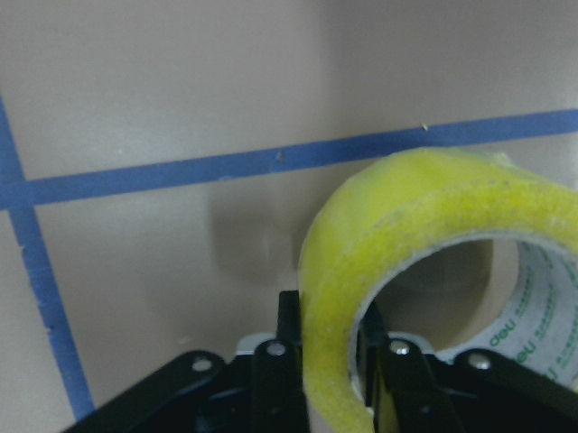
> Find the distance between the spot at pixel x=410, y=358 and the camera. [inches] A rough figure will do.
4 inches
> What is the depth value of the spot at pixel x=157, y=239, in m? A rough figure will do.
0.17 metres
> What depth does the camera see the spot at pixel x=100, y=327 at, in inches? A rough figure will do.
7 inches
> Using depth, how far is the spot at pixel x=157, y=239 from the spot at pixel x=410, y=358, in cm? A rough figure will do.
11 centimetres
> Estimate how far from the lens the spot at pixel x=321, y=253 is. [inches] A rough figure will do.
6 inches
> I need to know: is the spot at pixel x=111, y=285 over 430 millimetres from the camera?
no
